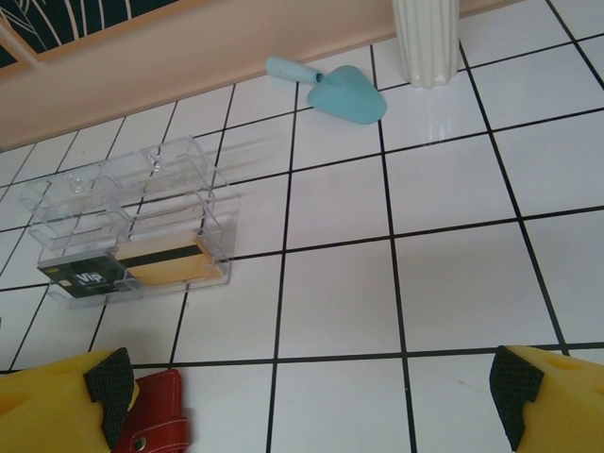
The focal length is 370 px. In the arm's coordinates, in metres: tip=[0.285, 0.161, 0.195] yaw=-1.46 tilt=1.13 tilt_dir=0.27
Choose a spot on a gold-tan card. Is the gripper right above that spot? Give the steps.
Gold-tan card: at (168, 264)
Spot straight below the gripper: (407, 451)
Gap right in the image ≈ -0.185 m
Gap up in the image ≈ 0.154 m
Image right, in the arm's axes = (cos(yaw), sin(yaw)) = (cos(-1.46), sin(-1.46)) = (0.111, -0.994)
Image up, in the arm's axes = (-sin(yaw), cos(yaw)) = (0.994, 0.111)
Move = gap right · image right + gap up · image up = -0.185 · (0.111, -0.994) + 0.154 · (0.994, 0.111) = (0.133, 0.201) m
New position = tip + move = (0.285, 0.161) + (0.133, 0.201) = (0.418, 0.362) m
Distance to move = √(0.133² + 0.201²) = 0.241 m
Lined up (within 0.02 m)? 0.241 ≥ 0.02, so no
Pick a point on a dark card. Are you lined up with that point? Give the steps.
Dark card: at (87, 278)
Spot straight below the gripper: (407, 451)
Gap right in the image ≈ -0.286 m
Gap up in the image ≈ 0.160 m
Image right, in the arm's axes = (cos(yaw), sin(yaw)) = (cos(-1.46), sin(-1.46)) = (0.111, -0.994)
Image up, in the arm's axes = (-sin(yaw), cos(yaw)) = (0.994, 0.111)
Move = gap right · image right + gap up · image up = -0.286 · (0.111, -0.994) + 0.160 · (0.994, 0.111) = (0.127, 0.302) m
New position = tip + move = (0.285, 0.161) + (0.127, 0.302) = (0.412, 0.463) m
Distance to move = √(0.127² + 0.302²) = 0.328 m
Lined up (within 0.02 m)? 0.328 ≥ 0.02, so no
